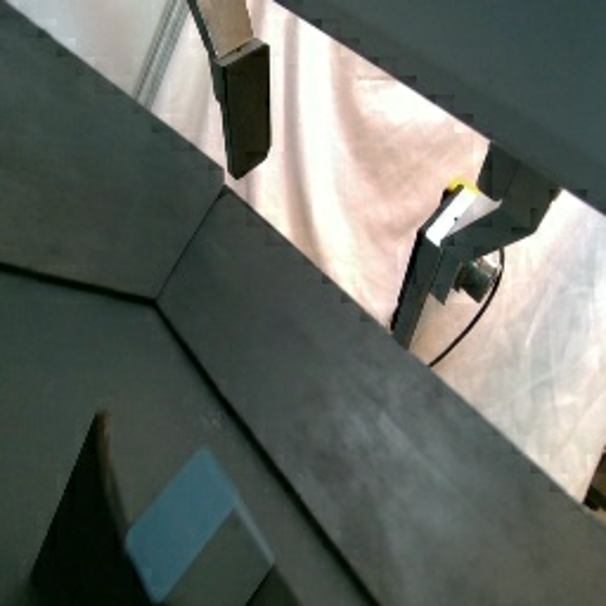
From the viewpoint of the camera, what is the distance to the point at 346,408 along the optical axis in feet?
1.359

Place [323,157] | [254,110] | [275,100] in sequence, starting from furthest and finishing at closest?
[275,100]
[323,157]
[254,110]

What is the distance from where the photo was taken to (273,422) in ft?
1.324

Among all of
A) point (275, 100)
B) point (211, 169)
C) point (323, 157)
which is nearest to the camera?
point (211, 169)

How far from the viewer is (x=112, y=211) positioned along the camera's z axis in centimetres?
45.1

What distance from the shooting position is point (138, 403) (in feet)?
1.095

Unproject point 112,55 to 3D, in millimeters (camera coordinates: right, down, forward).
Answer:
(-429, -439, 858)

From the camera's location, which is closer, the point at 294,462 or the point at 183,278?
the point at 294,462

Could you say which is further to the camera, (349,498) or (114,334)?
(114,334)

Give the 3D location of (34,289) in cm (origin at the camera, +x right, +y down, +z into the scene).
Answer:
(-25.8, -1.2, 36.1)

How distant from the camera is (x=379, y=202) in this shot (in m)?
0.636

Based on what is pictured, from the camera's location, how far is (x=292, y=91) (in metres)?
0.738

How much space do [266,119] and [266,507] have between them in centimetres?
26.8

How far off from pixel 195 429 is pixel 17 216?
235mm

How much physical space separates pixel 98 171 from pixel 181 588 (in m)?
0.408

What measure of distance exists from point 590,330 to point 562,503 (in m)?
0.143

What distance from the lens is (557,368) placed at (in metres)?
0.413

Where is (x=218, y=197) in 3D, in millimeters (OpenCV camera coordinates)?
(-130, -137, 628)

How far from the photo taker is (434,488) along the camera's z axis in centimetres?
36.8

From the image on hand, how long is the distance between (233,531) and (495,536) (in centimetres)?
30.1

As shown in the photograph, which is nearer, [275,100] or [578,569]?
[578,569]

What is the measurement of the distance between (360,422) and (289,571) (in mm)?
149

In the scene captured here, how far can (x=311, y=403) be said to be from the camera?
16.42 inches
